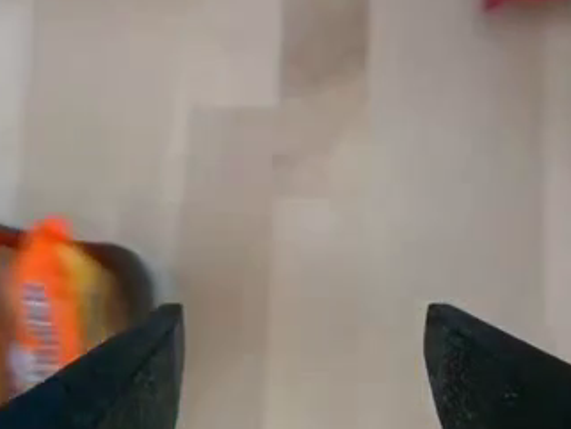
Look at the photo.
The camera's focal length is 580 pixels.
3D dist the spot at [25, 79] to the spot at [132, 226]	10.3 centimetres
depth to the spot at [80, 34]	31.5 centimetres
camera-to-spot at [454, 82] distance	31.2 centimetres
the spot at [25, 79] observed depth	31.2 centimetres
